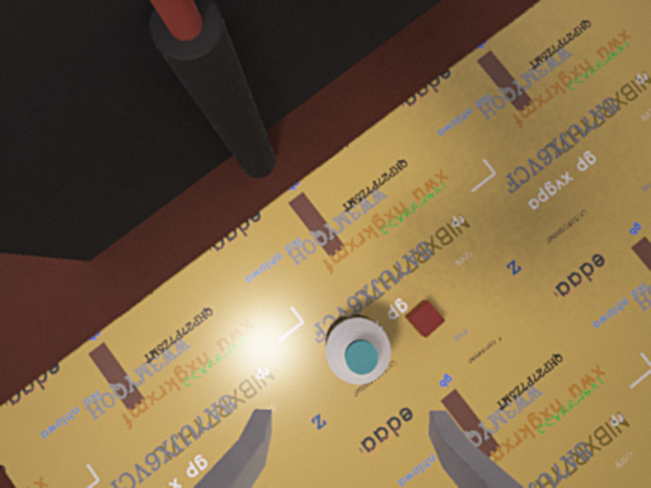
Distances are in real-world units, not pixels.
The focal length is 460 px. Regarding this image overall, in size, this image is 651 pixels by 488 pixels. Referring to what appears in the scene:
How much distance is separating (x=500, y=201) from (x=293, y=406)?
35.1 cm

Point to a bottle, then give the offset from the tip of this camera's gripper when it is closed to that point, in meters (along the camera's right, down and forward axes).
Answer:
(356,348), offset (0.020, 0.036, 0.264)

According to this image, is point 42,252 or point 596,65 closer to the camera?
point 596,65

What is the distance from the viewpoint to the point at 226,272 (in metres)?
0.553

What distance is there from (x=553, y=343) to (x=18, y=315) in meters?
1.207

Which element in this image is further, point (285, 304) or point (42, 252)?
point (42, 252)

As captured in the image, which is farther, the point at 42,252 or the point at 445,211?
the point at 42,252

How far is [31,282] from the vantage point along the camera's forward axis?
1.158 meters

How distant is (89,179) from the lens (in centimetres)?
82.9

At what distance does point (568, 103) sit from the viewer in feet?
1.879

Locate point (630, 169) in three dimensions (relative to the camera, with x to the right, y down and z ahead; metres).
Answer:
(0.376, -0.092, 0.566)

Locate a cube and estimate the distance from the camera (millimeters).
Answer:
(425, 318), 519 millimeters

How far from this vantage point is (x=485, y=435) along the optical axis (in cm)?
53.8

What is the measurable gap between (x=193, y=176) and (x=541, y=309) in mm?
863

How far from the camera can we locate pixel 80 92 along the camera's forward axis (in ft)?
2.042

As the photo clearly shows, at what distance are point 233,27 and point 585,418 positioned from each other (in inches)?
28.87

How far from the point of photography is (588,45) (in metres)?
0.580

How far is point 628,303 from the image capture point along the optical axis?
1.810ft

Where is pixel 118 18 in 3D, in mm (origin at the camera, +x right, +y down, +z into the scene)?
(-251, -274, 557)
